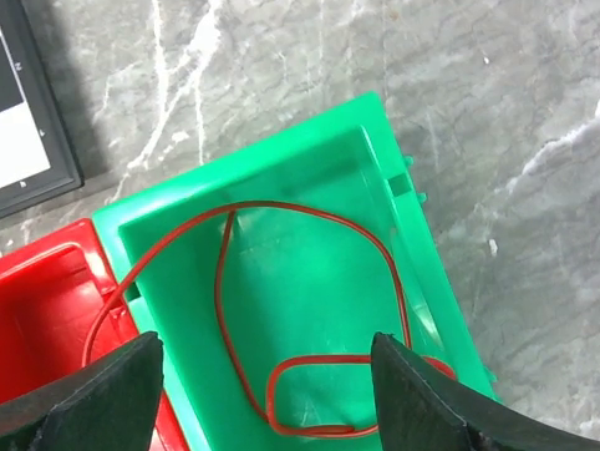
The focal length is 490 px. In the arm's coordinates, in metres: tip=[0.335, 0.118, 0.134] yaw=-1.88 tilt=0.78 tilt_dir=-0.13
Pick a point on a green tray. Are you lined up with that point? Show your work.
Green tray: at (308, 285)
Spot straight below the gripper: (314, 293)
Error right in the image: about -0.003 m
Error up in the image: about 0.004 m
Image right, in the arm's axes = (cos(yaw), sin(yaw)) = (cos(-1.88), sin(-1.88)) = (-0.304, -0.953)
Image up, in the arm's axes = (-sin(yaw), cos(yaw)) = (0.953, -0.304)
Move = error right * image right + error up * image up = -0.003 * (-0.304, -0.953) + 0.004 * (0.953, -0.304) = (0.005, 0.002) m
New position = tip + move = (0.335, 0.118) + (0.005, 0.002) = (0.340, 0.120) m
Length of the move = sqrt(0.005^2 + 0.002^2) = 0.005 m
Lined up (within 0.02 m)? 0.005 < 0.02, so yes
